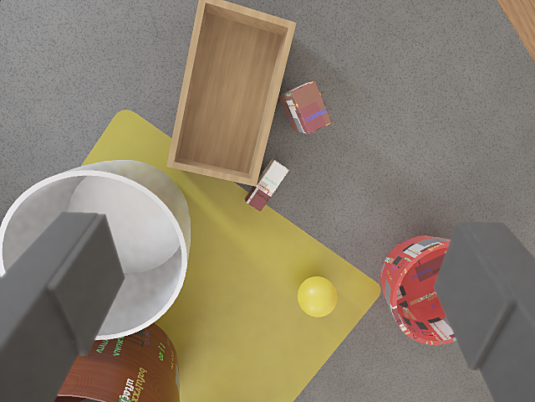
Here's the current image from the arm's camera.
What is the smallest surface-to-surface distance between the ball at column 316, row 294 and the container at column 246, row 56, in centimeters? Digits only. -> 12.2
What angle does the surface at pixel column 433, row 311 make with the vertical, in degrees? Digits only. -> 14
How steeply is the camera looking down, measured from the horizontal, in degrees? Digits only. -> 75
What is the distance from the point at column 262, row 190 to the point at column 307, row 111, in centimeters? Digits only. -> 9.8
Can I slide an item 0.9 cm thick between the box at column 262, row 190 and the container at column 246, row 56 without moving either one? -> no
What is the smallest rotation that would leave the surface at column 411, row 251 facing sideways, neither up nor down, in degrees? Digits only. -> 10
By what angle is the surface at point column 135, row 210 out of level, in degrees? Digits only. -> 0
